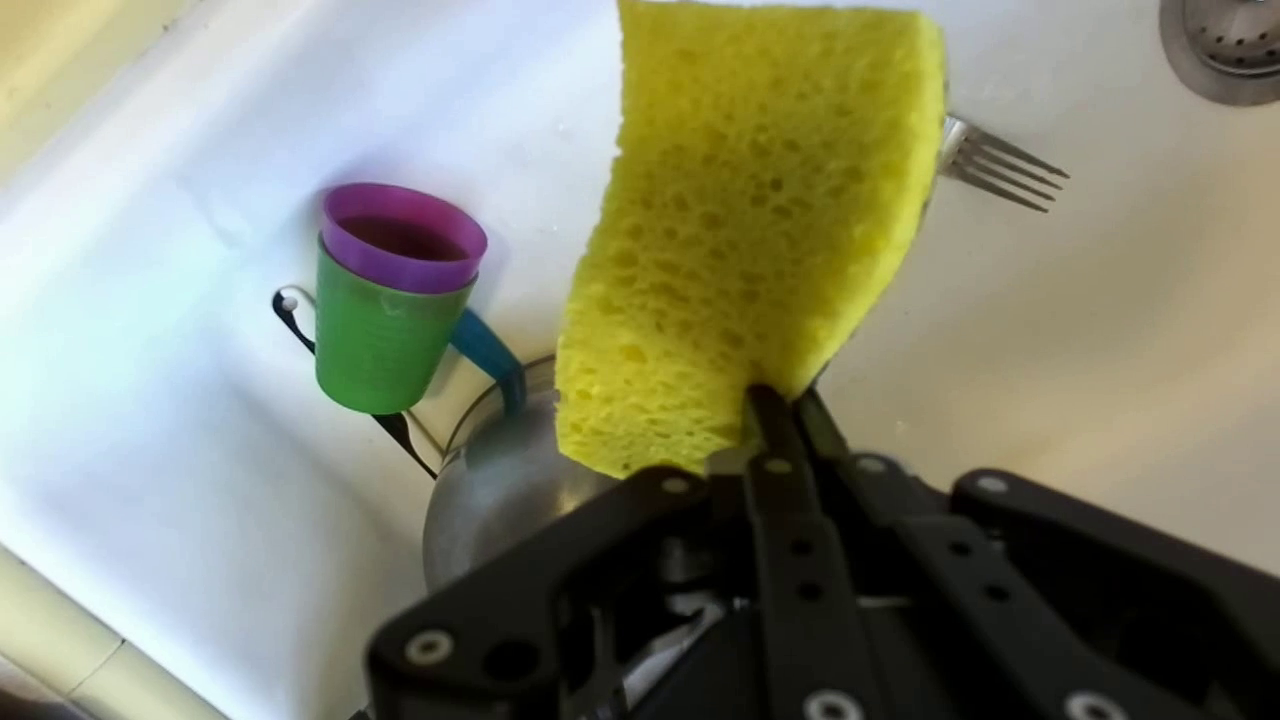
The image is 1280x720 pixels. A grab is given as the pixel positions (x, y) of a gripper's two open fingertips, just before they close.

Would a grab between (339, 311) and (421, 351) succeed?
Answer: No

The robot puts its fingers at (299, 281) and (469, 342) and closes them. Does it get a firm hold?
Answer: Yes

